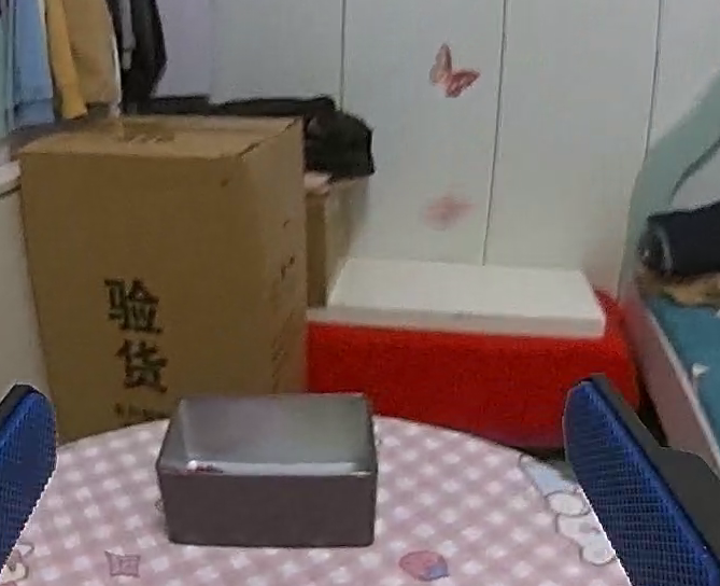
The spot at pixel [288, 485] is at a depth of 0.415 m.
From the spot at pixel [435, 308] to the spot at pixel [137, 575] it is 1.171 m.
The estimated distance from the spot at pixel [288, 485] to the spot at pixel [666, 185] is 1.500 m.
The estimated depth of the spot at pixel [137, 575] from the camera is 0.404 m.
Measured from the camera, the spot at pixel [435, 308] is 1.521 m away.
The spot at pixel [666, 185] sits 1.592 m from the camera.
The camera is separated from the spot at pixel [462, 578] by 0.415 m.
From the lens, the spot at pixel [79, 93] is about 1.186 m away.
